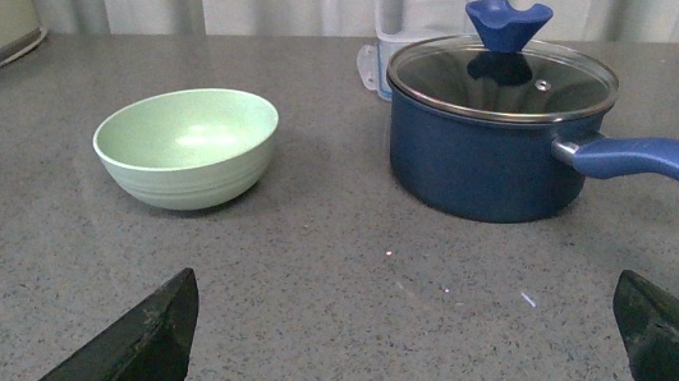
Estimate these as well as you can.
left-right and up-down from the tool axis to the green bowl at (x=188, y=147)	left: 0.148 m, down: 0.130 m
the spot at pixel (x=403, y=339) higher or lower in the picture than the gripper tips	lower
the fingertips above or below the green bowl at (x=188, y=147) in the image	below
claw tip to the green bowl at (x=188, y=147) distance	0.362 m
